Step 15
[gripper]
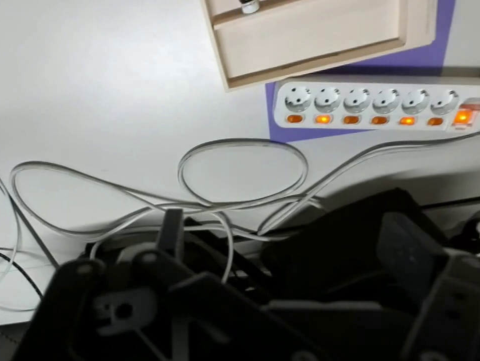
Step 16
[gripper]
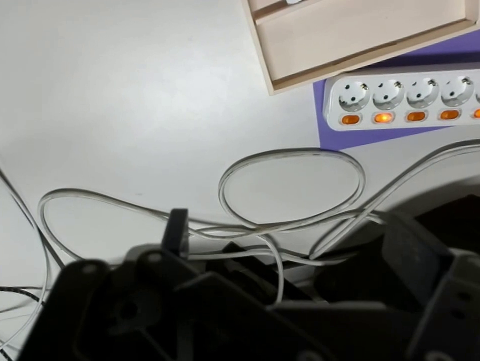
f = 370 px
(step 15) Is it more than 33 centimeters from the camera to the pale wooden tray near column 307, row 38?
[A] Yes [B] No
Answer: [A] Yes
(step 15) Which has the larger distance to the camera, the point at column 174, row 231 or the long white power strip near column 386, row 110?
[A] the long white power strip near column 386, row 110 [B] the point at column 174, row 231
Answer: [A] the long white power strip near column 386, row 110
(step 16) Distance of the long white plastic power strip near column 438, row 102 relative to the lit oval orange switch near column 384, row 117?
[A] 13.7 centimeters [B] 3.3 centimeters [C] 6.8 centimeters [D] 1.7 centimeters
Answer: [C] 6.8 centimeters
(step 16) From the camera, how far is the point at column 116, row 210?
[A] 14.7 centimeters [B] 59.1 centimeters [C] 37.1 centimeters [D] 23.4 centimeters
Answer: [B] 59.1 centimeters
